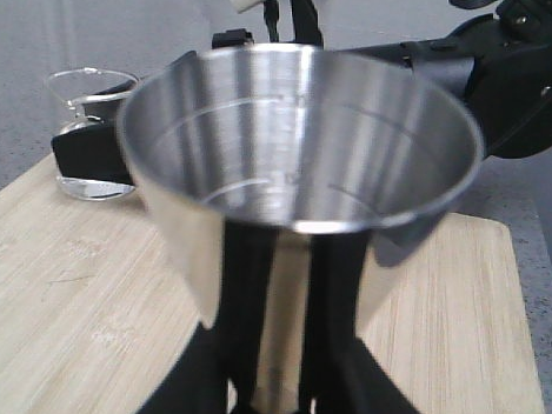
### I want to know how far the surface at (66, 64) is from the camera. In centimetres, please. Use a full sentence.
Relative to the camera, the surface at (66, 64) sits at a depth of 55.1 centimetres.

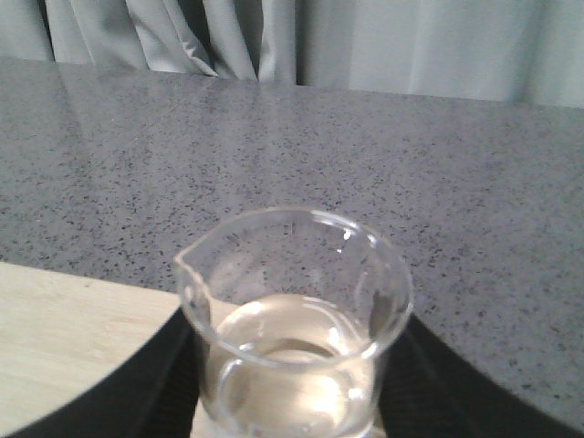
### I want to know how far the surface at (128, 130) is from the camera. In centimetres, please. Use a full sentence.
Relative to the camera, the surface at (128, 130) sits at a depth of 35.5 centimetres.

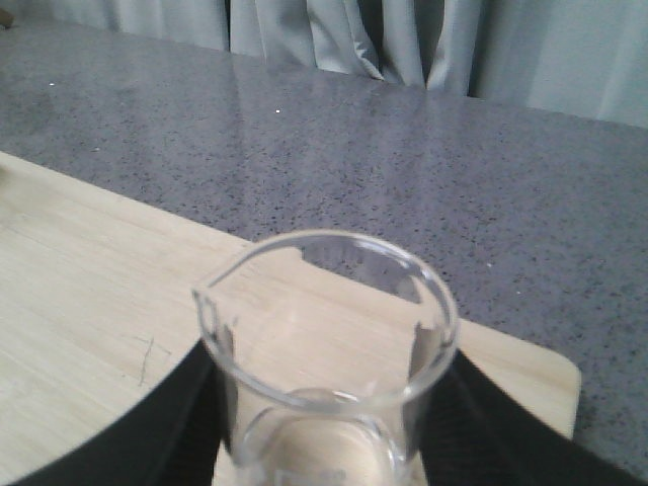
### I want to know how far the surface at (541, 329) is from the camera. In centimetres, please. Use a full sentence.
Relative to the camera, the surface at (541, 329) sits at a depth of 20.5 centimetres.

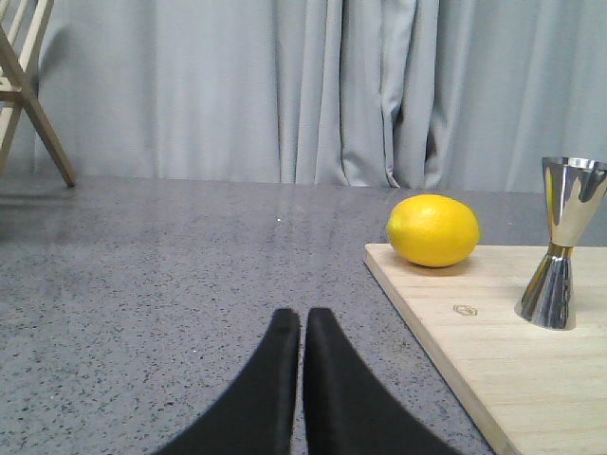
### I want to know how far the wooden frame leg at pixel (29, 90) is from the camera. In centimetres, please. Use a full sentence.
Relative to the camera, the wooden frame leg at pixel (29, 90) sits at a depth of 50.1 centimetres.

